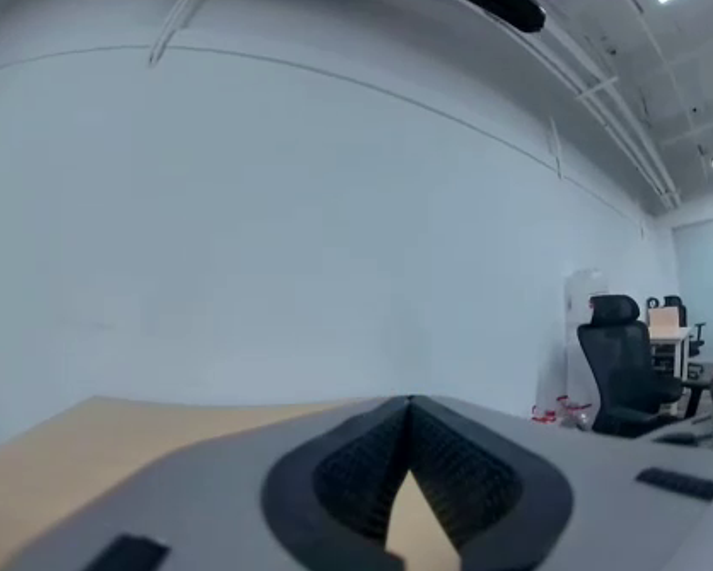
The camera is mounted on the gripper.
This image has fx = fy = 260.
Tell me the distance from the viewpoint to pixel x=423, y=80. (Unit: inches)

around 43.5 in

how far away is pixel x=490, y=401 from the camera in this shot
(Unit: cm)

around 105.1 cm

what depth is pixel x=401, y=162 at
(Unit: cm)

around 100.9 cm

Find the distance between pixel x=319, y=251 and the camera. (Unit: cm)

around 87.9 cm

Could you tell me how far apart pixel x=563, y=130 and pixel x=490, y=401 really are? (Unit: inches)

around 91.9 in

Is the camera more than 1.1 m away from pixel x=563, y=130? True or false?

true

